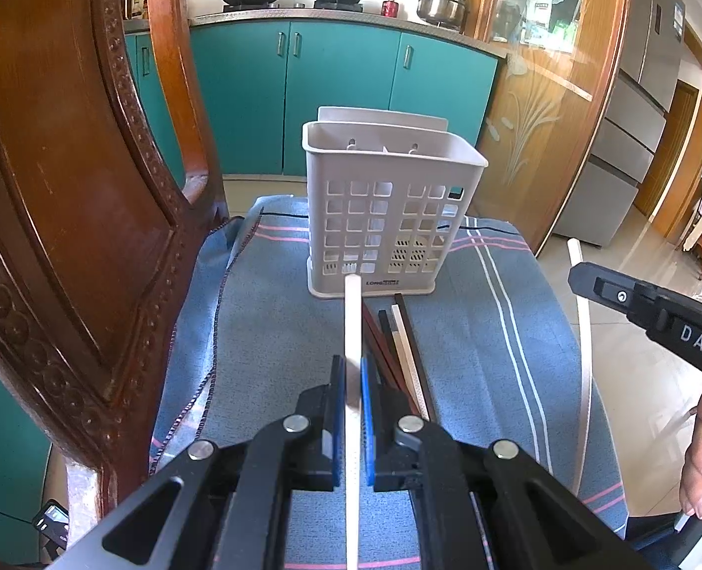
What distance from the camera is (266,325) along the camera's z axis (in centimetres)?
26.3

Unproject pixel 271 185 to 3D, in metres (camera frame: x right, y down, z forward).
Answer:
(-0.356, -0.448, 1.296)

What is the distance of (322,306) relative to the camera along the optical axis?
0.294 metres

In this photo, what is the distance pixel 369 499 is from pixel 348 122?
0.303 meters

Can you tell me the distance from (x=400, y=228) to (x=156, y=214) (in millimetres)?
193

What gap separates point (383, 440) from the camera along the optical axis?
0.076m

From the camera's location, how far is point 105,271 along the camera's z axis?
0.125 metres

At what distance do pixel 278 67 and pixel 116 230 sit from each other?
1.170m

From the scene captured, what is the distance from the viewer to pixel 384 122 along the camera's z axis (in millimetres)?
252

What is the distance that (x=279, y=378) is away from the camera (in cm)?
23.2

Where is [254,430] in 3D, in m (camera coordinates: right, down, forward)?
(-0.069, 0.105, 0.196)

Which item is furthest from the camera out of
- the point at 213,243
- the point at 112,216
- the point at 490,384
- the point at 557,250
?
the point at 557,250

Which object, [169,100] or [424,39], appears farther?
[424,39]

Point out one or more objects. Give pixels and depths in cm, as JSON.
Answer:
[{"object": "white chopstick", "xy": [352, 317], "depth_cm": 13.1}, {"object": "white perforated plastic utensil caddy", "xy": [389, 207], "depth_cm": 23.5}, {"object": "blue striped cloth", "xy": [275, 327], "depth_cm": 26.4}]

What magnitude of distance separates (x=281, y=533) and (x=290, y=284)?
266 millimetres

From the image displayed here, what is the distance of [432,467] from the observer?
6.1 centimetres

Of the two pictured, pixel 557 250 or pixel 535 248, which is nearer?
pixel 535 248

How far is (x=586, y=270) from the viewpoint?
0.444 ft
